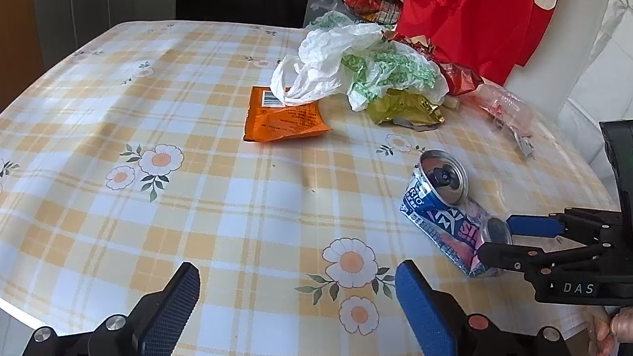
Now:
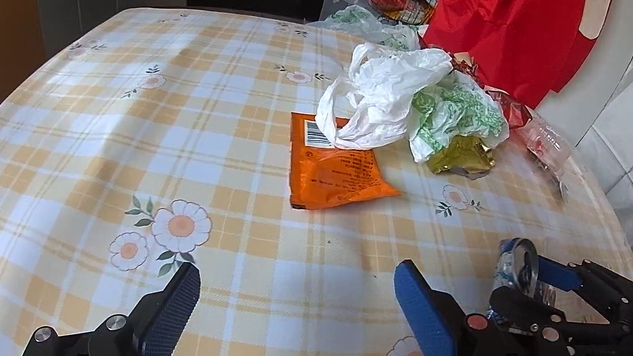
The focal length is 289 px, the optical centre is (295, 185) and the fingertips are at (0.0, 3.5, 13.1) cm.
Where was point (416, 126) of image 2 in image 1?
[351, 82]
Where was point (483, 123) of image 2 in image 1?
[416, 77]
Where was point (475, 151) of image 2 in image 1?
[421, 109]
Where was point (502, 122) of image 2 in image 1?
[436, 75]
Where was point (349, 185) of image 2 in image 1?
[294, 129]
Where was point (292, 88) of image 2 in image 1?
[256, 71]
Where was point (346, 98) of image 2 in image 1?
[294, 70]
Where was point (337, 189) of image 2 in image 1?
[283, 131]
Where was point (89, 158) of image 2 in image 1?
[94, 123]
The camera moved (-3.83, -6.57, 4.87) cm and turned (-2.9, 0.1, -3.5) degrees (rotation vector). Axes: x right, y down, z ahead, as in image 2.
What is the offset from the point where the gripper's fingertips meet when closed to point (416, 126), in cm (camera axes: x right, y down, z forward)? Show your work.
Match in image 1: (351, 82)
Lens distortion: too large to triangulate
Estimated depth ≈ 22.3 cm
Right of the camera ≈ 10.2 cm
Down from the camera ≈ -5.0 cm
From the fingertips = (right, down, depth) - fingertips = (10.2, -5.0, 22.3) - (0.0, 3.5, 13.1) = (10.2, -8.5, 9.2) cm
If I closed now, would that point be between the fingertips? no
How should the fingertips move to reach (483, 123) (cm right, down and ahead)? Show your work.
Match in image 1: (416, 77)
Lens distortion: too large to triangulate
Estimated depth ≈ 23.0 cm
Right of the camera ≈ 18.1 cm
Down from the camera ≈ -6.0 cm
From the fingertips = (right, down, depth) - fingertips = (18.1, -6.0, 23.0) - (0.0, 3.5, 13.1) = (18.1, -9.5, 9.9) cm
If I closed now, would that point be between the fingertips? no
